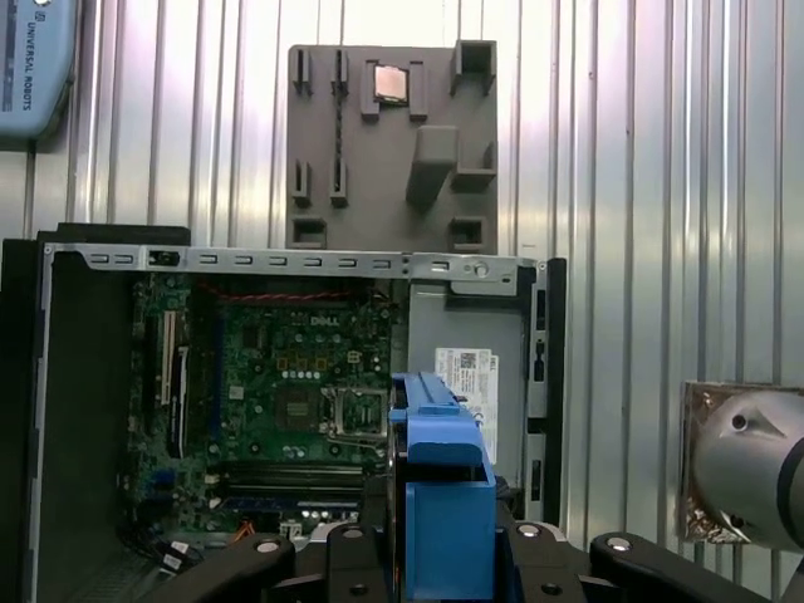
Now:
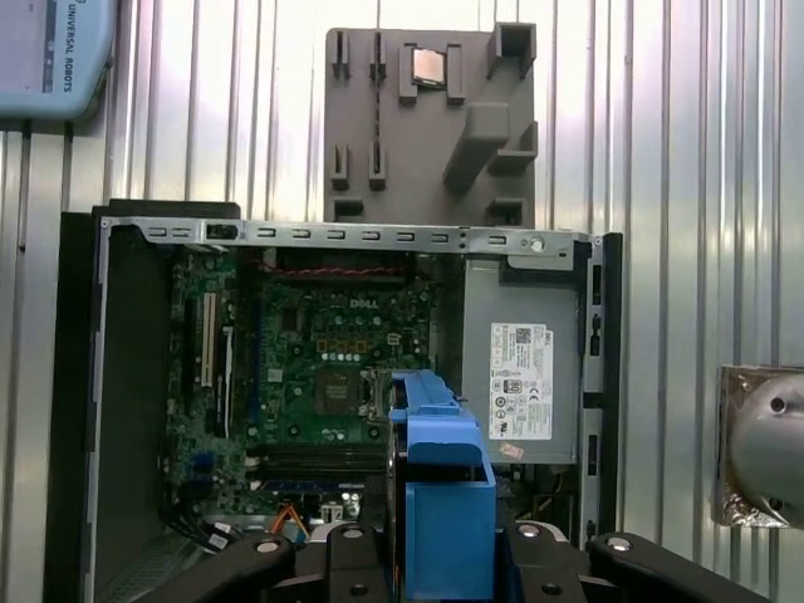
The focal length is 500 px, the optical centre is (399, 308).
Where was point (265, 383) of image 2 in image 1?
[227, 401]
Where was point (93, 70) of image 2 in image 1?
[52, 89]
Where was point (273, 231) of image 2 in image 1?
[214, 258]
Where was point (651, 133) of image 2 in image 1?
[615, 149]
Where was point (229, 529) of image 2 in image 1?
[186, 548]
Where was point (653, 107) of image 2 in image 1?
[618, 123]
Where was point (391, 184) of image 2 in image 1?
[352, 201]
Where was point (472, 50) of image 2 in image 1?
[435, 67]
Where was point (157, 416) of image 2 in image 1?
[117, 434]
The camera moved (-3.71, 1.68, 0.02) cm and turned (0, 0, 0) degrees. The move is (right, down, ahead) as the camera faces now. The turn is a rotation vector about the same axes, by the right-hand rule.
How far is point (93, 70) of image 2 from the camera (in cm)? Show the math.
In image 1: (52, 89)
Lens distortion: small
With the camera's turn undone = (52, 89) rotated by (0, 0, 0) degrees = (52, 89)
Parallax in x = 52 − 93 = -41 px
Pixels from centre = 52 − 399 = -347 px
Depth = (focal length × move right − pixels from centre × move ahead) ÷ parallax = (500 × (-3.71) − (-347) × 0.02) ÷ (-41) = (-1855 − (-6.94)) ÷ (-41) = -1848.06 ÷ (-41) = 45.1 cm
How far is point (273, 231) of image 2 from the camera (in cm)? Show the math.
In image 1: (214, 258)
Lens distortion: small
With the camera's turn undone = (214, 258) rotated by (0, 0, 0) degrees = (214, 258)
Parallax in x = 214 − 273 = -59 px
Pixels from centre = 214 − 399 = -185 px
Depth = (focal length × move right − pixels from centre × move ahead) ÷ parallax = (500 × (-3.71) − (-185) × 0.02) ÷ (-59) = (-1855 − (-3.7)) ÷ (-59) = -1851.3 ÷ (-59) = 31.4 cm
